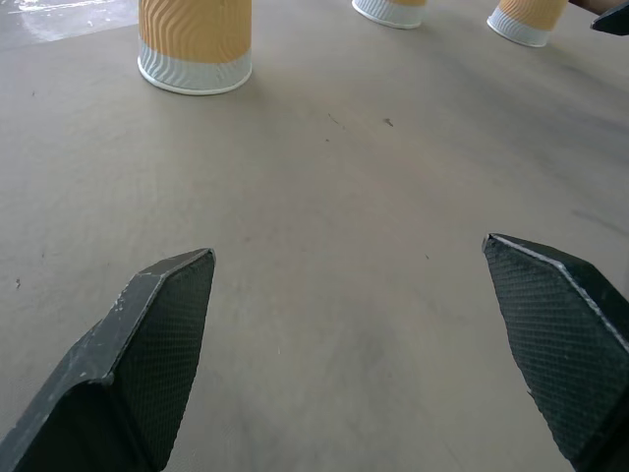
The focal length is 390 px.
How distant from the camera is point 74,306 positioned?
12.6 cm

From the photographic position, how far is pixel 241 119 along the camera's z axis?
0.216 m

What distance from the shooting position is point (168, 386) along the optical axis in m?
0.073

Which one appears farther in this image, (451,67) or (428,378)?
(451,67)

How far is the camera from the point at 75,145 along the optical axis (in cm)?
17.4

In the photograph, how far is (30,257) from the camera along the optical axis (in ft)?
0.437

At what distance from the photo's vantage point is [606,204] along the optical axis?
0.243m

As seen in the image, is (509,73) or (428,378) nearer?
(428,378)

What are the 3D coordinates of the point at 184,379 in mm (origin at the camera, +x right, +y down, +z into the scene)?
(-27, 29, 80)

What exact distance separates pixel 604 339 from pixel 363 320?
9.3 cm

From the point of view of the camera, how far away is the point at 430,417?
0.129m

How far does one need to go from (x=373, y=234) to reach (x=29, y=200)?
142 millimetres

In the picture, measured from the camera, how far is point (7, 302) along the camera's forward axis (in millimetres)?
121

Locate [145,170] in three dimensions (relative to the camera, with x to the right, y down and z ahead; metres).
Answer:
(-0.076, -0.031, 0.173)

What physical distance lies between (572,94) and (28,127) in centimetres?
41.8

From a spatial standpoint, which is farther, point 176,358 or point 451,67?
point 451,67

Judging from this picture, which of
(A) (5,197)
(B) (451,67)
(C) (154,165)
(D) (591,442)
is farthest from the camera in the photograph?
(B) (451,67)

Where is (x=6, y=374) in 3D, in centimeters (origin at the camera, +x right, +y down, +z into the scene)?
(-8.8, 3.8, 10.9)

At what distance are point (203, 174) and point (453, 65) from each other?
26.3 centimetres

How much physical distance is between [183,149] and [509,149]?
0.209m

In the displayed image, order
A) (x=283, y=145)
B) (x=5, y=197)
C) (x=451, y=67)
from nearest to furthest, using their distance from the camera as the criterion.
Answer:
1. (x=5, y=197)
2. (x=283, y=145)
3. (x=451, y=67)

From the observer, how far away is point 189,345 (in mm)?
83

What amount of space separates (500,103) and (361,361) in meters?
0.263
